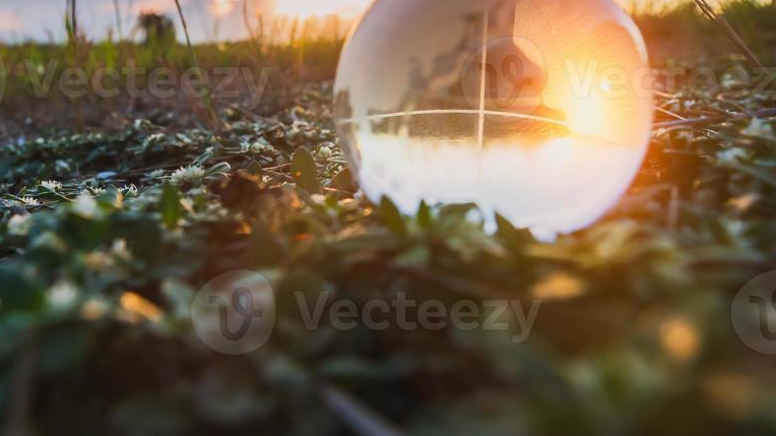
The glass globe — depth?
0.217 metres
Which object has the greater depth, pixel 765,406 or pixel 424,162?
pixel 424,162
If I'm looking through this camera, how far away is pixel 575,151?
0.206 metres
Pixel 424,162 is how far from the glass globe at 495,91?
0.027 metres
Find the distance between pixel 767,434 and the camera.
0.098 metres
